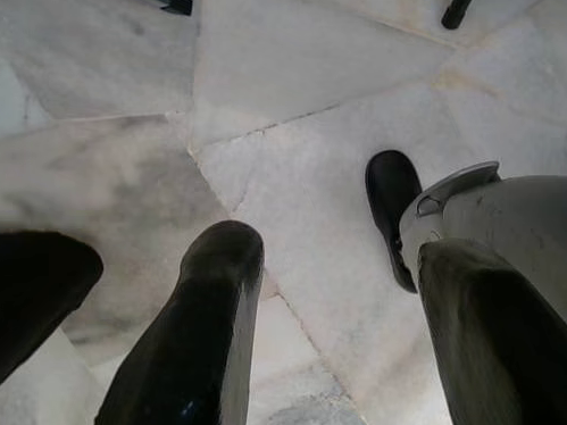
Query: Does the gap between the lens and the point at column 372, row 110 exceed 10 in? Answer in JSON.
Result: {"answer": true}
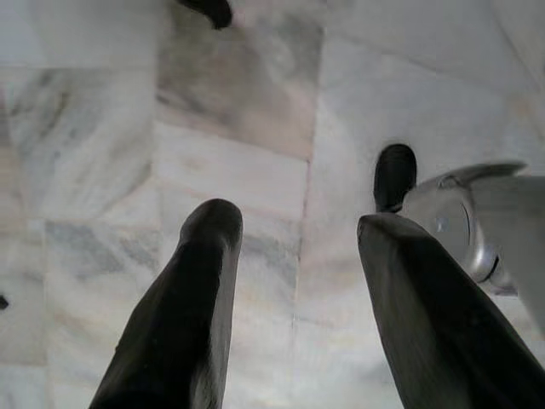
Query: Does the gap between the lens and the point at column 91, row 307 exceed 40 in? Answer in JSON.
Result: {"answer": false}
